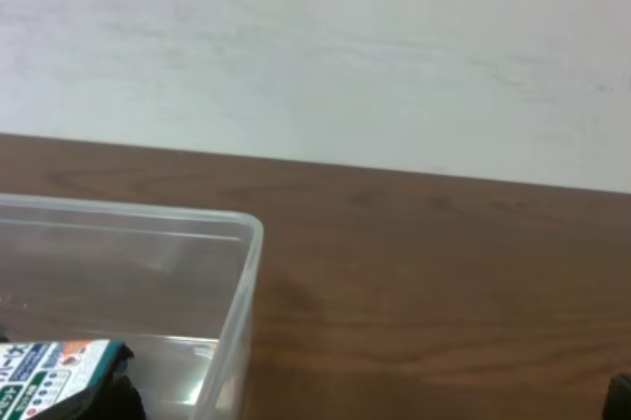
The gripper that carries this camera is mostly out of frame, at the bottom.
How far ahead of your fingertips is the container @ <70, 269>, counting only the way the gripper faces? approx. 7.8 inches
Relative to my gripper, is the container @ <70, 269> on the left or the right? left
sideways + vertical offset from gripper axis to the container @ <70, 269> 7.6 inches left / 2.9 inches down
